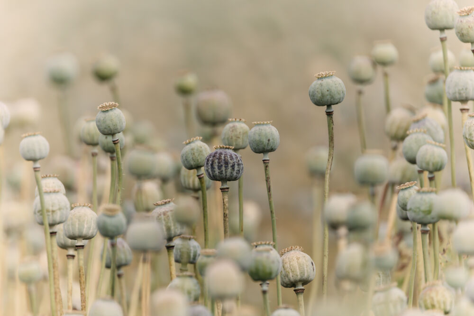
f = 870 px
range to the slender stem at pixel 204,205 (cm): 105
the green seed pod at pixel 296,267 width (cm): 4
